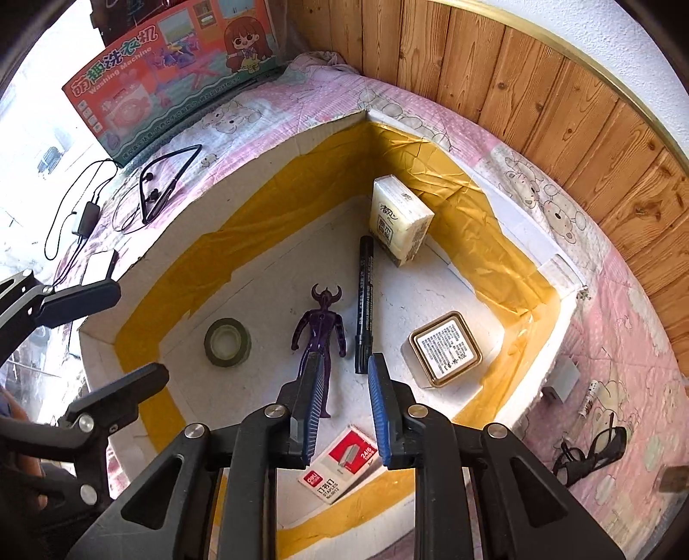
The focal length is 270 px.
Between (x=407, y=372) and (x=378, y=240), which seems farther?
(x=378, y=240)

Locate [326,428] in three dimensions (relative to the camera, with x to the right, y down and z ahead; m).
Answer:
(-0.016, 0.119, 0.210)

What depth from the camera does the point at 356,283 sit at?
257mm

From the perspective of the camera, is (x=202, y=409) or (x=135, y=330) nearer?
(x=135, y=330)

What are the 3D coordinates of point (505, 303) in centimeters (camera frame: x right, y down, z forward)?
(14.8, 1.1, 21.1)

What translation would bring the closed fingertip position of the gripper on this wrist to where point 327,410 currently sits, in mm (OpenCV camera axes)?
(-16, 67, 87)

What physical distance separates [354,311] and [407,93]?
402 mm

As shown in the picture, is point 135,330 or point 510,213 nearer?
point 510,213

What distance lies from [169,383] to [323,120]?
0.42m

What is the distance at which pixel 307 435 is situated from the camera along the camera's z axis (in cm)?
7.2

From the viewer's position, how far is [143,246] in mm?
291

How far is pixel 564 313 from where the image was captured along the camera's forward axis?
127mm

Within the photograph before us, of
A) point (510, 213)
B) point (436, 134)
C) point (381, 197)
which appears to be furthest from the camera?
point (436, 134)

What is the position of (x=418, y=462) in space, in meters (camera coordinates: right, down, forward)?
(0.021, 0.048, 0.062)

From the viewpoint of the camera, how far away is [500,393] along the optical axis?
138mm

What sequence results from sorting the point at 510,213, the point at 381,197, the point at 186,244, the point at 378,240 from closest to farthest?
the point at 510,213, the point at 186,244, the point at 381,197, the point at 378,240

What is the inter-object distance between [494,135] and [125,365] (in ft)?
1.90

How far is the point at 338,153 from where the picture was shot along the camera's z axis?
8.39 inches

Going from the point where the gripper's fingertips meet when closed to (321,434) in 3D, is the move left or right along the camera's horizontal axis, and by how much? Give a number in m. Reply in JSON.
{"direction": "left", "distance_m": 0.022}

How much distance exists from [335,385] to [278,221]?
15.6cm

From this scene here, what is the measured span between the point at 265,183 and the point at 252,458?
0.621ft

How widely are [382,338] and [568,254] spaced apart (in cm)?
28.5

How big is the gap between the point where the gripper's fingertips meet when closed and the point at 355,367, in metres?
0.10

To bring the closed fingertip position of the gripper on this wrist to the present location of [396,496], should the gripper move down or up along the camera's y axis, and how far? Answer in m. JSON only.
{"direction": "down", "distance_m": 0.088}

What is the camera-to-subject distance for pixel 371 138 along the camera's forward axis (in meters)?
0.21

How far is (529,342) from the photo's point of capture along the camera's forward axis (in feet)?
0.53

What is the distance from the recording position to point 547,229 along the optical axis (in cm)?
27.2
